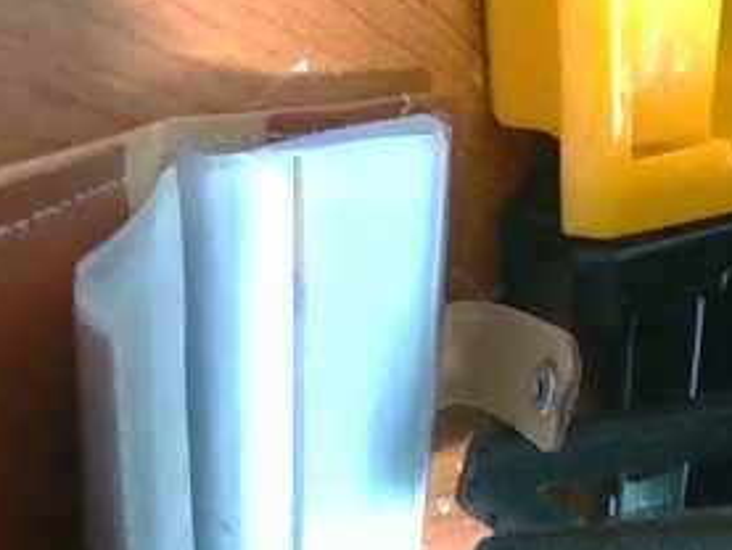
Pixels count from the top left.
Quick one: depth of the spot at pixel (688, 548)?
14.8 cm
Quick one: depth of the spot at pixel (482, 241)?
22.7 cm
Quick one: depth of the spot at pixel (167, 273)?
11.9 cm
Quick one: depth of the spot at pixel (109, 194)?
11.8 cm
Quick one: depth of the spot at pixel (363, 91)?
17.1 cm
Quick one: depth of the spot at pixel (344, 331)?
14.5 cm
